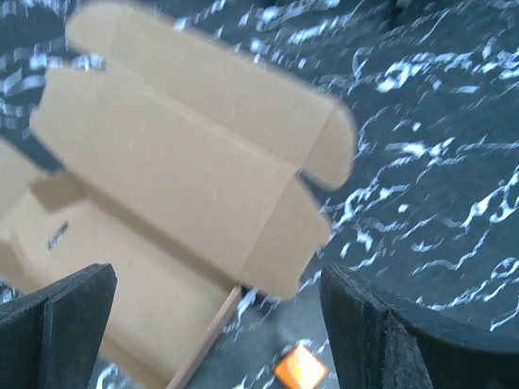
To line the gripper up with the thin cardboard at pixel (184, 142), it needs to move 2.6 centimetres left.
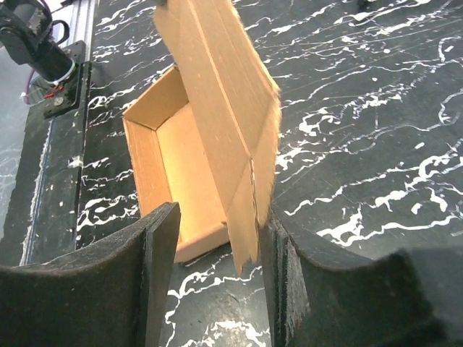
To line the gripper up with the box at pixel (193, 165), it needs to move 3.4 centimetres left.
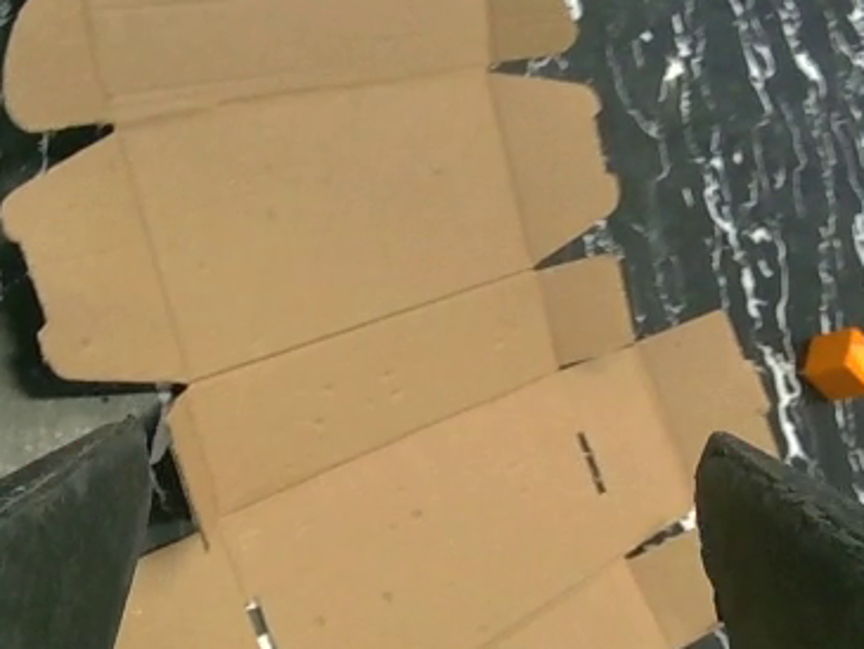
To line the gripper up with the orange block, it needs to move 23.2 centimetres right.
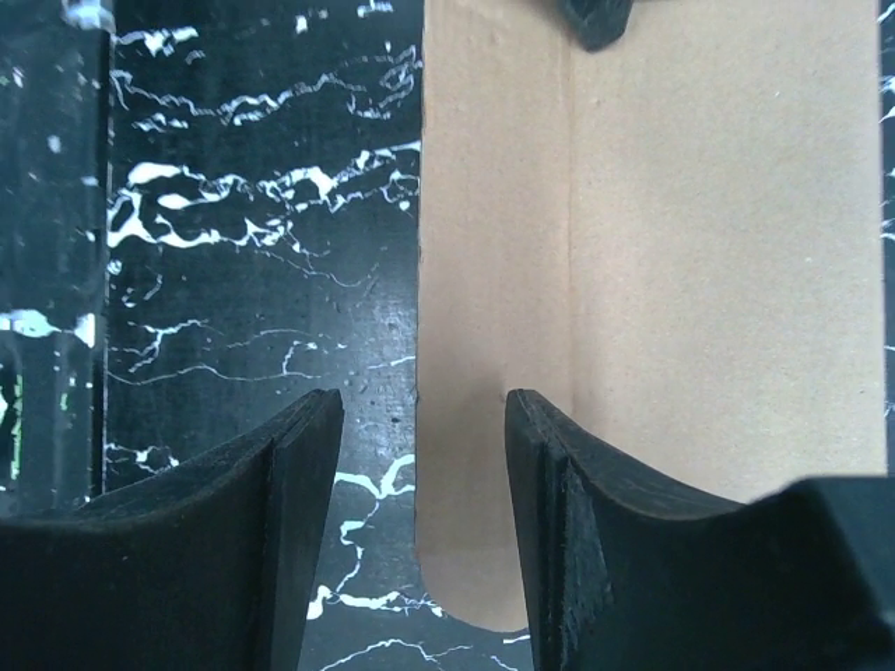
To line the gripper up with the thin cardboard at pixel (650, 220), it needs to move 7.2 centimetres right.
